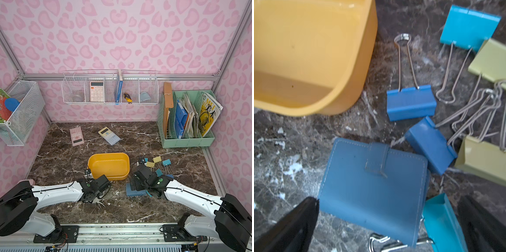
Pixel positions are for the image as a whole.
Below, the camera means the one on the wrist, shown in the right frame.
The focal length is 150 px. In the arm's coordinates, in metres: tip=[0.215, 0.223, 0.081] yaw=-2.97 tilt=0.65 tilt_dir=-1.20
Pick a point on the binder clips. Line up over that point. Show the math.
Binder clips: at (495, 160)
Spot straight below the gripper: (393, 187)
Gap right in the picture ≈ 0.096 m
Gap up in the picture ≈ 0.025 m
Picture right, in the arm's axes = (cos(yaw), sin(yaw)) = (cos(-2.97), sin(-2.97)) = (-0.985, -0.171)
Picture up, in the arm's axes = (-sin(yaw), cos(yaw)) = (0.171, -0.985)
Move = gap right * picture right + gap up * picture up = 0.096 * (-0.985, -0.171) + 0.025 * (0.171, -0.985) = (-0.090, -0.041) m
Goal = tip + move = (0.215, 0.223) + (-0.090, -0.041) = (0.125, 0.182) m
Length of the move = sqrt((-0.090)^2 + (-0.041)^2) = 0.099 m
Lined up to begin with (within 0.02 m)? 0.099 >= 0.02, so no
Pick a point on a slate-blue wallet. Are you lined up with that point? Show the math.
Slate-blue wallet: at (373, 182)
Spot straight below the gripper: (393, 187)
Gap right in the picture ≈ -0.020 m
Gap up in the picture ≈ 0.003 m
Picture right, in the arm's axes = (cos(yaw), sin(yaw)) = (cos(-2.97), sin(-2.97)) = (-0.985, -0.171)
Picture up, in the arm's axes = (-sin(yaw), cos(yaw)) = (0.171, -0.985)
Move = gap right * picture right + gap up * picture up = -0.020 * (-0.985, -0.171) + 0.003 * (0.171, -0.985) = (0.020, 0.000) m
Goal = tip + move = (0.215, 0.223) + (0.020, 0.000) = (0.235, 0.223) m
Length of the move = sqrt(0.020^2 + 0.000^2) = 0.02000 m
Lined up (within 0.02 m)? 0.02000 >= 0.02, so no
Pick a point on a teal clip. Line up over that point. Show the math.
Teal clip: at (441, 219)
Spot straight below the gripper: (393, 187)
Gap right in the picture ≈ 0.044 m
Gap up in the picture ≈ -0.026 m
Picture right, in the arm's axes = (cos(yaw), sin(yaw)) = (cos(-2.97), sin(-2.97)) = (-0.985, -0.171)
Picture up, in the arm's axes = (-sin(yaw), cos(yaw)) = (0.171, -0.985)
Move = gap right * picture right + gap up * picture up = 0.044 * (-0.985, -0.171) + (-0.026) * (0.171, -0.985) = (-0.048, 0.018) m
Goal = tip + move = (0.215, 0.223) + (-0.048, 0.018) = (0.167, 0.241) m
Length of the move = sqrt((-0.048)^2 + 0.018^2) = 0.051 m
Lined up to begin with (within 0.02 m)? 0.051 >= 0.02, so no
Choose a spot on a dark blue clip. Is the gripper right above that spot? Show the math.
Dark blue clip: at (410, 103)
Spot straight below the gripper: (393, 187)
Gap right in the picture ≈ 0.018 m
Gap up in the picture ≈ 0.078 m
Picture right, in the arm's axes = (cos(yaw), sin(yaw)) = (cos(-2.97), sin(-2.97)) = (-0.985, -0.171)
Picture up, in the arm's axes = (-sin(yaw), cos(yaw)) = (0.171, -0.985)
Move = gap right * picture right + gap up * picture up = 0.018 * (-0.985, -0.171) + 0.078 * (0.171, -0.985) = (-0.004, -0.080) m
Goal = tip + move = (0.215, 0.223) + (-0.004, -0.080) = (0.211, 0.143) m
Length of the move = sqrt((-0.004)^2 + (-0.080)^2) = 0.080 m
Lined up (within 0.02 m)? 0.080 >= 0.02, so no
